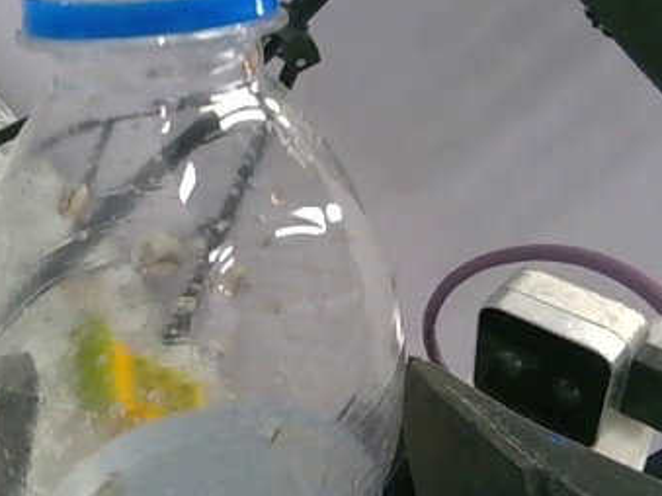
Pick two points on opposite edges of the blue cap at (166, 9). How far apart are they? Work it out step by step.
Physical span: about 3.0 cm
Endpoints: (23, 20), (278, 1)
Span in the image = sqrt((278 - 23)^2 + (20 - 1)^2) = 256 px
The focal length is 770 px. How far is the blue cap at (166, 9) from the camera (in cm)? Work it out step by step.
Distance = focal length * physical span / span in the image = 770 * 3.0 / 256 = 9.0 cm
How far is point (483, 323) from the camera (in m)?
0.234
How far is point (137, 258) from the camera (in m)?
0.092
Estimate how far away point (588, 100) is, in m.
0.643
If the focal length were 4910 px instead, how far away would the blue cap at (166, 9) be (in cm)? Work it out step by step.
Distance = focal length * physical span / span in the image = 4910 * 3.0 / 256 = 57.5 cm
